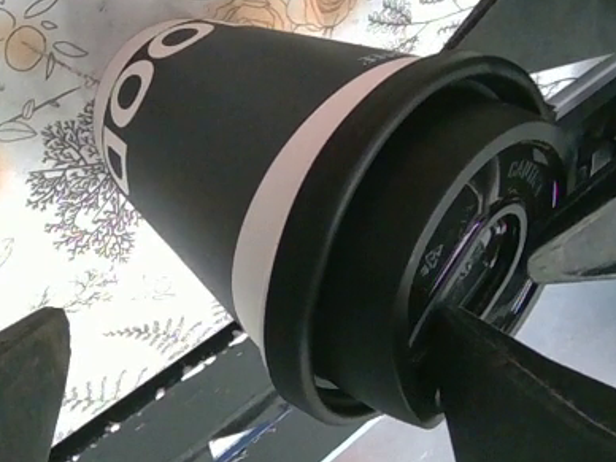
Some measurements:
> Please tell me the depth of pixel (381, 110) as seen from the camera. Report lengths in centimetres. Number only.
13.2
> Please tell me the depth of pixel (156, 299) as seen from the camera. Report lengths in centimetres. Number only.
25.6
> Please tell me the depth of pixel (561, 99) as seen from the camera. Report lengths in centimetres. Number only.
38.6
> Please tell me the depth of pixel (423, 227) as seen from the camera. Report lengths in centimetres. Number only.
12.6
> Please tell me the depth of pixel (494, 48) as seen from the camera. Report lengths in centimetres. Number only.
22.1
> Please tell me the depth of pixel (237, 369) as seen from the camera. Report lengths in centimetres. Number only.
30.2
